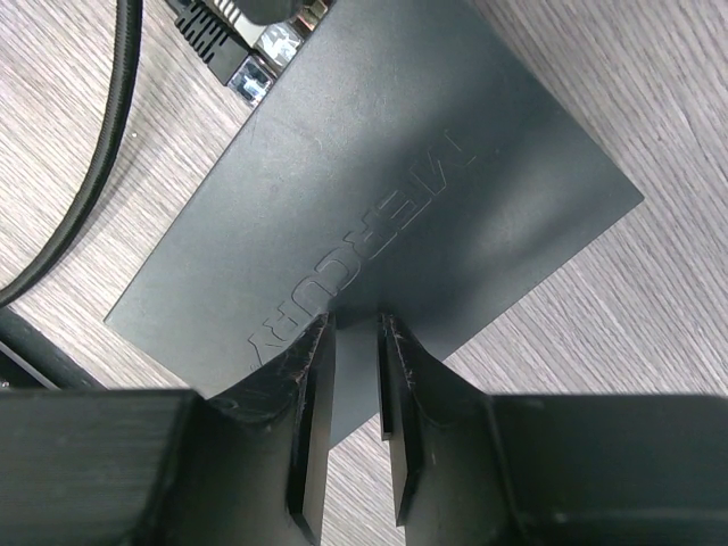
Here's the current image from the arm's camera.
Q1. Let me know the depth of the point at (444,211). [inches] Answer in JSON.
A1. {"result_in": 5.3}

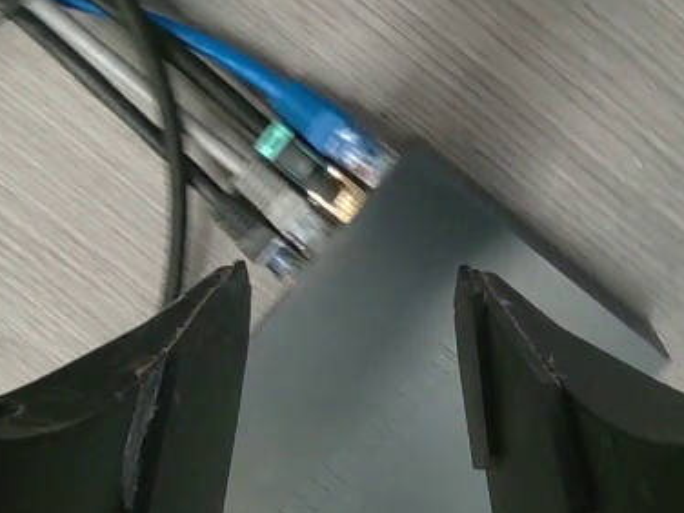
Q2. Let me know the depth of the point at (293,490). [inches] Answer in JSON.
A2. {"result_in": 9.5}

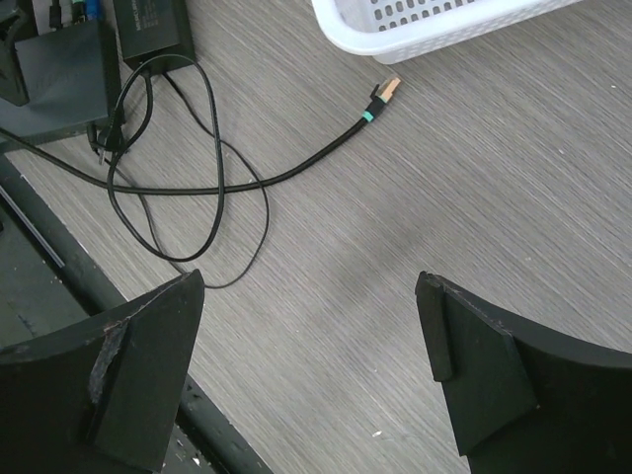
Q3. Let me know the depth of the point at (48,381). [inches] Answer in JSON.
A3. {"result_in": 2.6}

